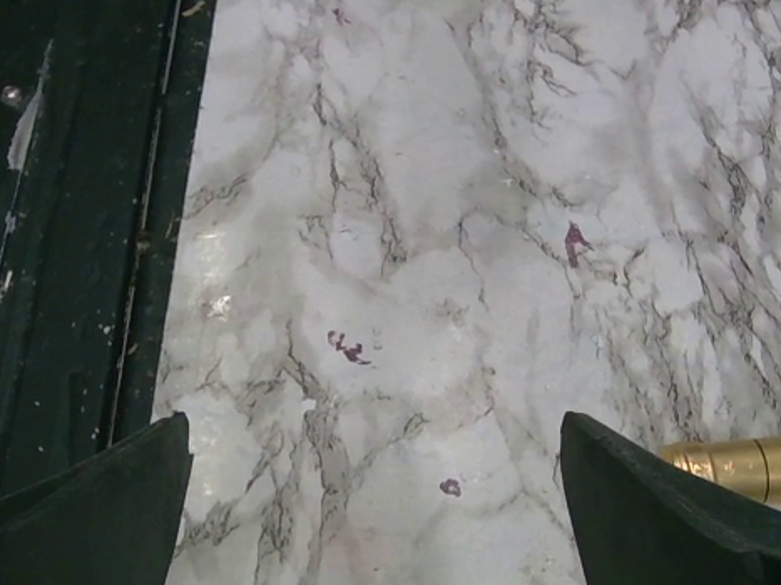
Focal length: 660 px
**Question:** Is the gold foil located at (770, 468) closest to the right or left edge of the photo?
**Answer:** right

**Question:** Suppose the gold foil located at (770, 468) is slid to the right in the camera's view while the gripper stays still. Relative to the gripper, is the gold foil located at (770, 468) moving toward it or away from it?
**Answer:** away from it

